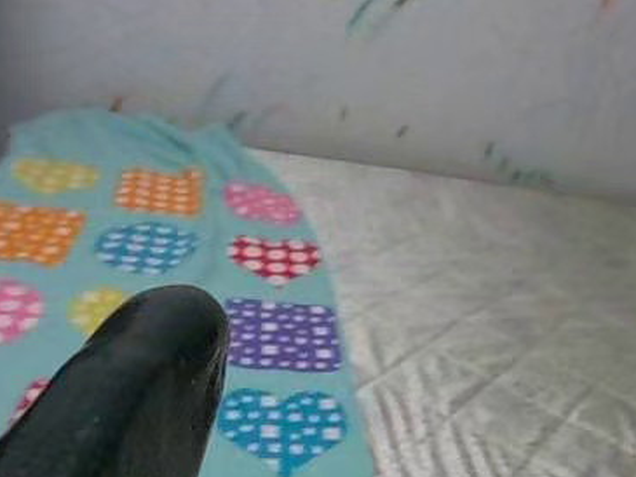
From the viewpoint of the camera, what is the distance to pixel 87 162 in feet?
3.60

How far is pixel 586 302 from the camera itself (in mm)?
1005

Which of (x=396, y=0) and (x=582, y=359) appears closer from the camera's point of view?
(x=582, y=359)

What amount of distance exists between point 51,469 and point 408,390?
71.3cm

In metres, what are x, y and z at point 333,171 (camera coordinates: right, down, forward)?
(0.031, -0.120, 1.291)

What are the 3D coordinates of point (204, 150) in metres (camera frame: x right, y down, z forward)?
(-0.184, -0.145, 1.217)

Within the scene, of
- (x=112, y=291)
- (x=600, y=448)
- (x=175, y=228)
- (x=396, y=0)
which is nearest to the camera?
(x=600, y=448)

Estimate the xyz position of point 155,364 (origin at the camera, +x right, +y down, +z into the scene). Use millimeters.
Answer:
(-17, 14, 79)

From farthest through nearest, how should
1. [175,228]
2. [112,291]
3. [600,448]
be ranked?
1. [175,228]
2. [112,291]
3. [600,448]

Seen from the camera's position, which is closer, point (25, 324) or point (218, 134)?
point (25, 324)

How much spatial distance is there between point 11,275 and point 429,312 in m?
0.49

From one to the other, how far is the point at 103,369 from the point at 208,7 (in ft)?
4.12

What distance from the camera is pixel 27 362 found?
2.292 feet

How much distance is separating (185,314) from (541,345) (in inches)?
33.57

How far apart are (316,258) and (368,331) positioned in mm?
173

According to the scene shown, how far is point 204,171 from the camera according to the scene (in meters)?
1.15

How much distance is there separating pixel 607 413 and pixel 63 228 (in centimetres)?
69.3

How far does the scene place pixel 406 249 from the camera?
105.9 cm

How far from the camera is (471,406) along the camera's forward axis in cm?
74.1

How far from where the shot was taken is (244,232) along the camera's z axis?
39.64 inches

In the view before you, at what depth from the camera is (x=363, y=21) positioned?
1.28 m

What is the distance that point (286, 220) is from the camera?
1.07 metres

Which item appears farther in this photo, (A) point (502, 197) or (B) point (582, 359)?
(A) point (502, 197)
